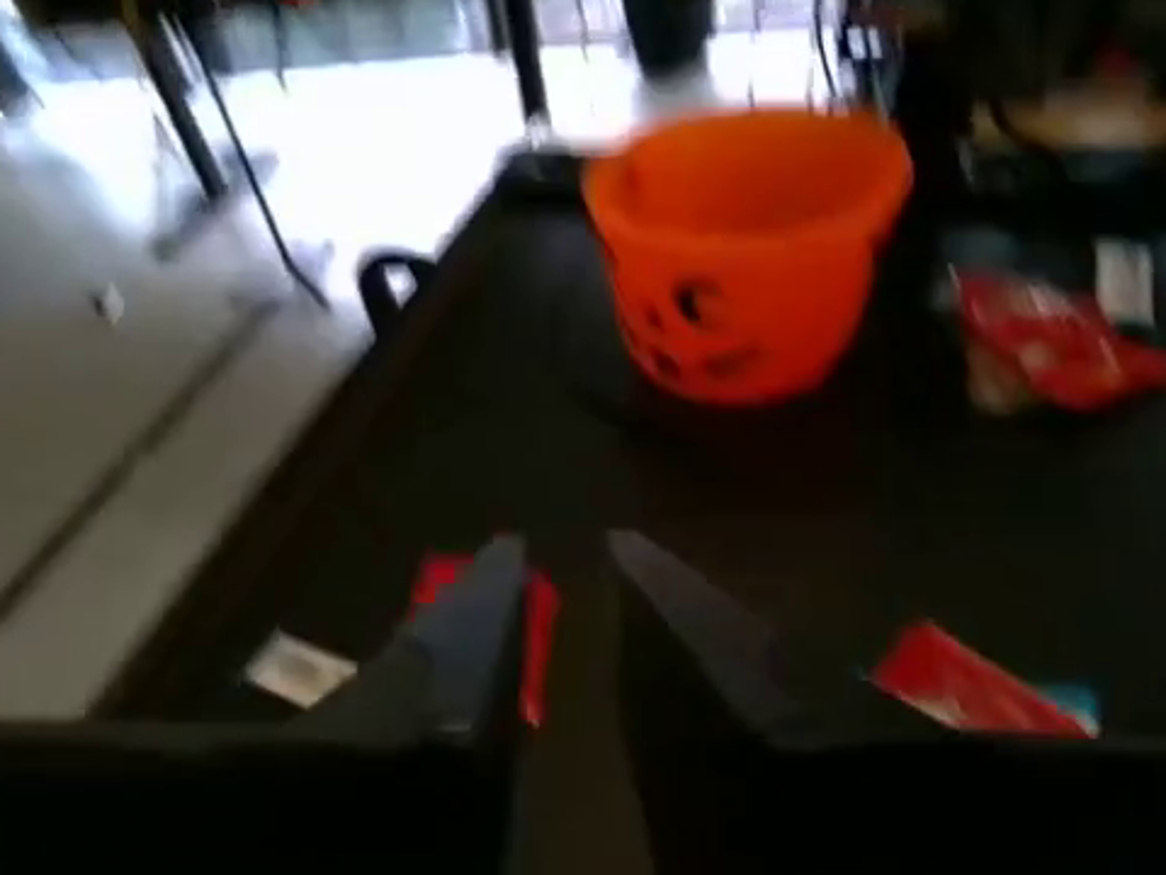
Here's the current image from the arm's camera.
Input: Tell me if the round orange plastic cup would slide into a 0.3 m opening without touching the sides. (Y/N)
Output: Y
